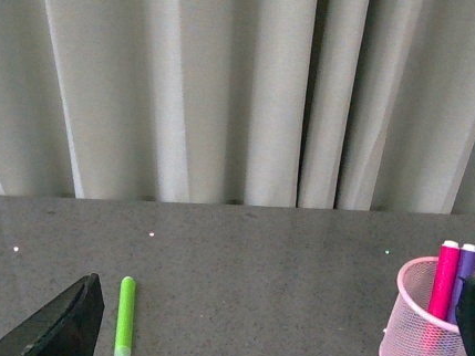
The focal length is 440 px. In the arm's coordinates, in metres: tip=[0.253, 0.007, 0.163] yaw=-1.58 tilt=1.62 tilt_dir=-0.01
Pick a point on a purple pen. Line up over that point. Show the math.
Purple pen: at (470, 250)
Spot straight below the gripper: below the picture
Gap right in the picture ≈ 0.185 m
Gap up in the picture ≈ 0.218 m
Picture right, in the arm's axes = (cos(yaw), sin(yaw)) = (cos(-1.58), sin(-1.58)) = (-0.009, -1.000)
Picture up, in the arm's axes = (-sin(yaw), cos(yaw)) = (1.000, -0.009)
Move = gap right × picture right + gap up × picture up = 0.185 × (-0.009, -1.000) + 0.218 × (1.000, -0.009) = (0.216, -0.187) m
New position = tip + move = (0.253, 0.007) + (0.216, -0.187) = (0.469, -0.180) m
Length of the move = √(0.216² + (-0.187)²) = 0.286 m
Lined up before the move (within 0.02 m)? 0.286 ≥ 0.02, so no
